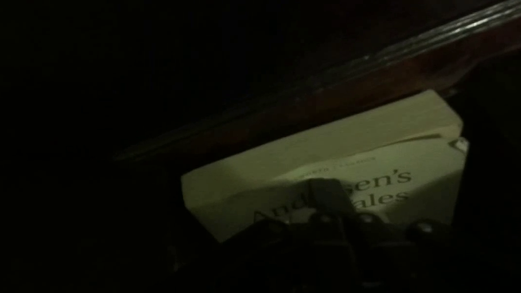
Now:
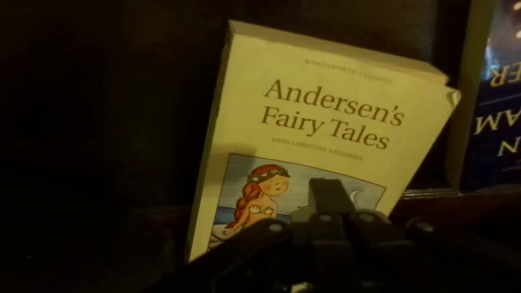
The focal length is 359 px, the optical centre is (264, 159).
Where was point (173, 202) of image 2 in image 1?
[156, 129]
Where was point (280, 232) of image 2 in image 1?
on the gripper
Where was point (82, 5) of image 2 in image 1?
out of view
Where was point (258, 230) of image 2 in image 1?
on the gripper
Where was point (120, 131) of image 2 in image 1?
out of view
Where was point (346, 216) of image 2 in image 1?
on the gripper
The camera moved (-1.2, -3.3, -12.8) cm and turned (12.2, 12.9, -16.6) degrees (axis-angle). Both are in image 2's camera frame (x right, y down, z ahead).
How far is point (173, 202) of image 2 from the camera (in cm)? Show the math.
Same point in image 1: (156, 129)
Lens distortion: small
With the camera's turn undone = (156, 129) rotated by (-12.2, -12.9, 16.6) degrees = (65, 161)
Parallax in x = 65 - 173 = -108 px
Pixels from centre = 65 - 264 = -199 px
Depth = (focal length * move right - pixels from centre * move ahead) / parallax = (359 * (-1.2) - (-199) * (-12.8)) / (-108) = (-430.8 - 2547.2) / (-108) = -2978 / (-108) = 27.6 cm
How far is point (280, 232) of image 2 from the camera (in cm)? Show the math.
Same point in image 1: it moves with the camera, so can't triangulate
Depth: about 11.9 cm
